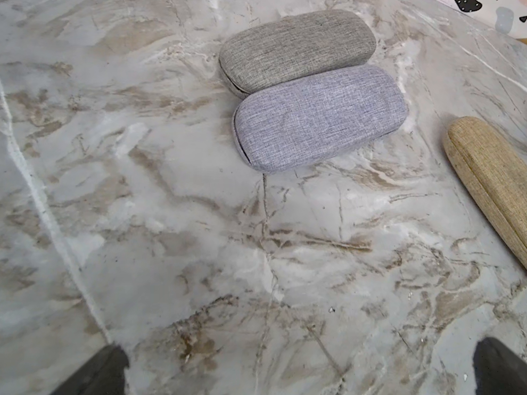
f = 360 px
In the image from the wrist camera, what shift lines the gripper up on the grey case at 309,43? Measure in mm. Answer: 10 right, then 32 up
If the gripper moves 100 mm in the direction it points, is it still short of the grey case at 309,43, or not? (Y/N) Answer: Y.
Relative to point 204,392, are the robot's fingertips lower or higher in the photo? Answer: Higher.
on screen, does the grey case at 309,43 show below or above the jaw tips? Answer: Above.
